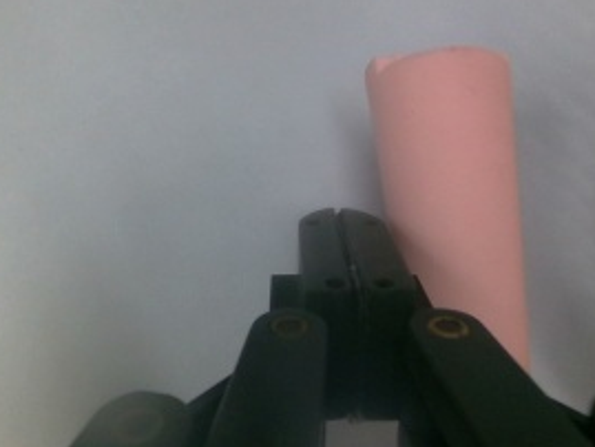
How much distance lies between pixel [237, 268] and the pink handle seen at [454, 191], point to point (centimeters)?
6.2 centimeters
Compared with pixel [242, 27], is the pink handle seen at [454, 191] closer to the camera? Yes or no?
yes
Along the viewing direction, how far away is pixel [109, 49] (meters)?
0.143 meters
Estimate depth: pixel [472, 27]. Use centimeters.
13.3 centimeters
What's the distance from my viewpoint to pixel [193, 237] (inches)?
5.0 inches
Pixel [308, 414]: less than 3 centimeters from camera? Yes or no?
no
